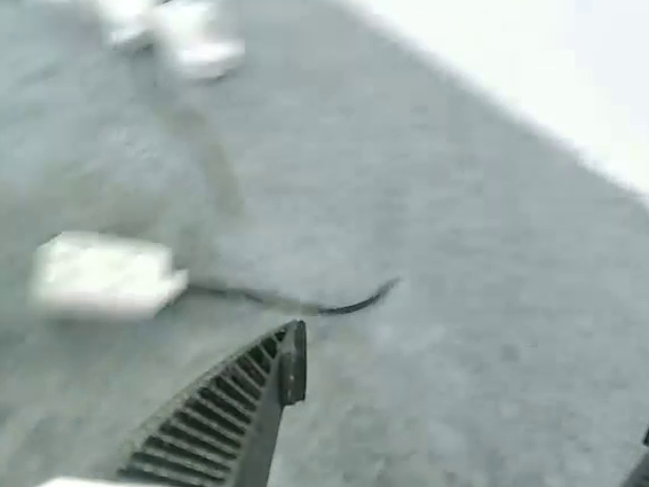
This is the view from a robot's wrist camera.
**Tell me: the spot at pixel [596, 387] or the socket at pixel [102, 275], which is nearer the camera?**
the socket at pixel [102, 275]

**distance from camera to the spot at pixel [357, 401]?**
around 25.9 centimetres

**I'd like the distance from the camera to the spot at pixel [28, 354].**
around 21.8 centimetres

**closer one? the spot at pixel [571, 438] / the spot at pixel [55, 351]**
the spot at pixel [55, 351]

